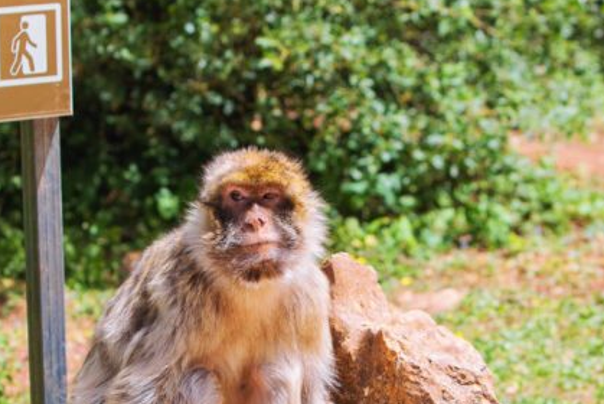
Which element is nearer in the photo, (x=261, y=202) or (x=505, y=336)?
(x=261, y=202)

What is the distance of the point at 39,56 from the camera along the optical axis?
492 centimetres

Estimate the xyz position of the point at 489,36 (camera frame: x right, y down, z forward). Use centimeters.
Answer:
(118, -104, 999)

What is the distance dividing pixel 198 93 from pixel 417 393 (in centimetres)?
474

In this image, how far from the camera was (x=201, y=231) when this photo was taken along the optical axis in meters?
4.66

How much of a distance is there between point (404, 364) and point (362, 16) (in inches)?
187

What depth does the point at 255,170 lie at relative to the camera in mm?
4563

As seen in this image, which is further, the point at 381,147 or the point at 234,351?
the point at 381,147

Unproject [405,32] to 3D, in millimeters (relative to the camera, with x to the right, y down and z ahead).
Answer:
(624, -1019, 9548)

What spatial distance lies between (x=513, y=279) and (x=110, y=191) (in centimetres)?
256

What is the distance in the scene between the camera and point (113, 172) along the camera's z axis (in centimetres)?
966

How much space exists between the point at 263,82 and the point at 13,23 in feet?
14.4

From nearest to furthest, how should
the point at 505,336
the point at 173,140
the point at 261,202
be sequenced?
the point at 261,202 → the point at 505,336 → the point at 173,140

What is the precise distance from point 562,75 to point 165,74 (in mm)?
2560

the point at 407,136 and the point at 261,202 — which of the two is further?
the point at 407,136

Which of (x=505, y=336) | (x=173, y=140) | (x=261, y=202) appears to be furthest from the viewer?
(x=173, y=140)

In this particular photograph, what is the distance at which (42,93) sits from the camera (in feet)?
16.2

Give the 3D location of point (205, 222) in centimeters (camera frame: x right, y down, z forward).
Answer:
(-29, 6, 465)

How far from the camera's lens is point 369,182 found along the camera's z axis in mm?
9434

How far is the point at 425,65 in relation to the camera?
953 cm

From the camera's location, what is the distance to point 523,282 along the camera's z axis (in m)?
9.04

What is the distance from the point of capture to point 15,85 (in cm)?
487

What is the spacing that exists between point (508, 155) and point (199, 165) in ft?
6.44
